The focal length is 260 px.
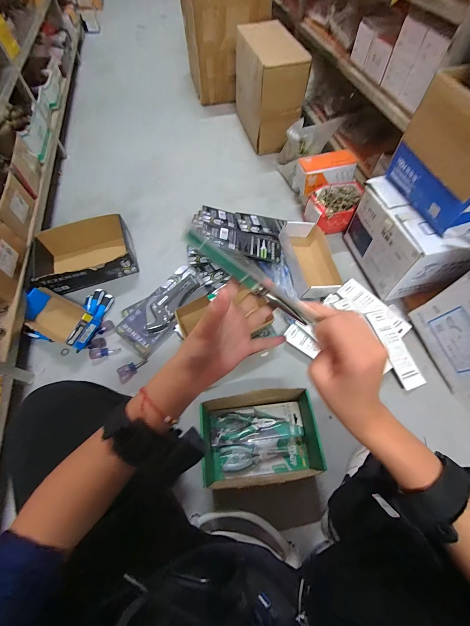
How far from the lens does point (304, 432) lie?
61.8cm

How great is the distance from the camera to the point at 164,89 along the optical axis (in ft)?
4.771

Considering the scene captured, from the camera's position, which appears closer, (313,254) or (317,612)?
(317,612)

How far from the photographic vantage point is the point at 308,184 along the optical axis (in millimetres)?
908

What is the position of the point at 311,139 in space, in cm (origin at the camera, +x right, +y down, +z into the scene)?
(30.1, -68.4, 101.0)

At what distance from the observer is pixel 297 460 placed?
61.5 cm

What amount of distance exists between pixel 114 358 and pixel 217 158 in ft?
3.368

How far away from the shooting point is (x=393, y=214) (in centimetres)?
68.1

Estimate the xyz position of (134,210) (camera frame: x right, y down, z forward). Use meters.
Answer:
(-0.408, -0.417, 1.043)

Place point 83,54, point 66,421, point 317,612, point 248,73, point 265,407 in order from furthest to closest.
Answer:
point 83,54, point 248,73, point 265,407, point 66,421, point 317,612

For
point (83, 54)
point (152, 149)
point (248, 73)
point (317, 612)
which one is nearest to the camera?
point (317, 612)

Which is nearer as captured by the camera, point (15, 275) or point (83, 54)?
point (15, 275)

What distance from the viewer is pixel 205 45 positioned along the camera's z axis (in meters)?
1.162

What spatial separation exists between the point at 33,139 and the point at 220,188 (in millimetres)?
725

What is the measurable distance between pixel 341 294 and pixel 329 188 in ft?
1.280

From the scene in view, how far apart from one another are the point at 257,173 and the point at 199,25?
661 mm

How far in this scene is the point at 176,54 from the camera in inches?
64.36

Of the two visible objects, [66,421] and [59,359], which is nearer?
[66,421]

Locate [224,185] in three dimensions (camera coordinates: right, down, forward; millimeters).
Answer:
(-48, -558, 1120)

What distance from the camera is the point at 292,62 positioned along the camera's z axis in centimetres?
90.6

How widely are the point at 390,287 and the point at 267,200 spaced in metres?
0.599

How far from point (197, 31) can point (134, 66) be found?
2.261 ft

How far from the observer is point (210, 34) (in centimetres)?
113.0
